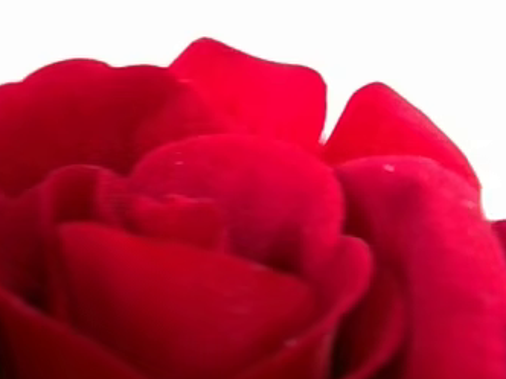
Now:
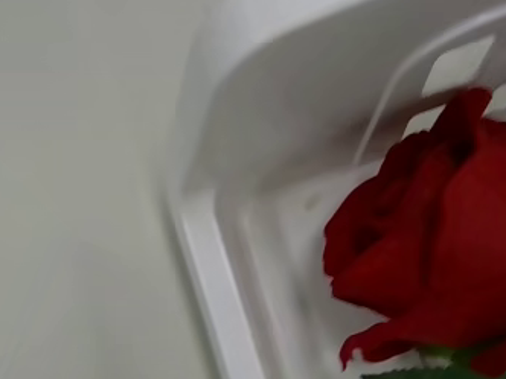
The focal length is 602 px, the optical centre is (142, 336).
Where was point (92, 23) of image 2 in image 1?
out of view
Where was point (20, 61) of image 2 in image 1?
out of view
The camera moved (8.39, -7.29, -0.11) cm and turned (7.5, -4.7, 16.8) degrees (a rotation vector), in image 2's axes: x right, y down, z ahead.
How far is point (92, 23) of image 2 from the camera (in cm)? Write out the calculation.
In image 1: out of view, so can't triangulate
Depth by eye ~ 25.4 cm
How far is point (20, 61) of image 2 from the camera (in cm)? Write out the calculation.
In image 1: out of view, so can't triangulate
Depth by eye ~ 26.2 cm
